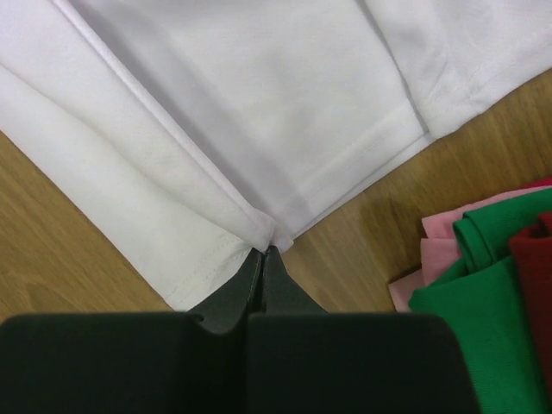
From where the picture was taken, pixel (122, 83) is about fourteen centimetres away.
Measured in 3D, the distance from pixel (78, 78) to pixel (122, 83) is two centimetres.
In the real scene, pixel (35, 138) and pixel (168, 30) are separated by nine centimetres, point to point.
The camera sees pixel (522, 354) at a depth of twelve centimetres.
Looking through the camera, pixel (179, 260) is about nineteen centimetres away.
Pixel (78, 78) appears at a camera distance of fourteen centimetres.
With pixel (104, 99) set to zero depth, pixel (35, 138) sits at three centimetres.
